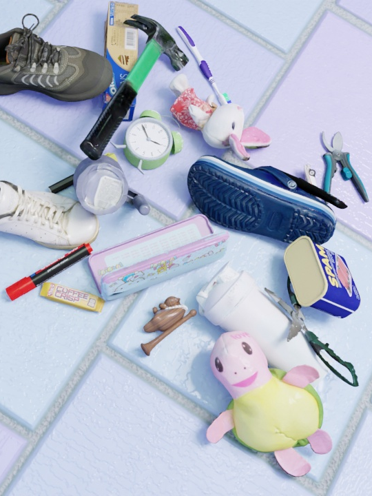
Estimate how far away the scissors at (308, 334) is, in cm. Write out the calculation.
Edges: (286, 288), (359, 384)
Physical size across the view: about 18.6 cm
Size in the image = sqrt((359 - 286)^2 + (384 - 288)^2) = 121 px
Focal length: about 630 px
Distance = focal length * physical size / size in the image = 630 * 18.6 / 121 = 96.8 cm
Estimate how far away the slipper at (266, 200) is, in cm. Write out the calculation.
Edges: (189, 169), (346, 207)
Physical size across the view: about 26.4 cm
Size in the image = sqrt((346 - 189)^2 + (207 - 169)^2) = 162 px
Distance = focal length * physical size / size in the image = 630 * 26.4 / 162 = 102.7 cm
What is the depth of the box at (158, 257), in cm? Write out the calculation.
Edges: (94, 280), (226, 231)
Physical size across the view: about 21.8 cm
Size in the image = sqrt((226 - 94)^2 + (280 - 231)^2) = 141 px
Distance = focal length * physical size / size in the image = 630 * 21.8 / 141 = 97.4 cm
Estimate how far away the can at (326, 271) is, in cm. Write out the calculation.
Edges: (304, 235), (304, 307)
Physical size across the view: about 11.3 cm
Size in the image = 307 - 235 = 72 px
Distance = focal length * physical size / size in the image = 630 * 11.3 / 72 = 98.9 cm
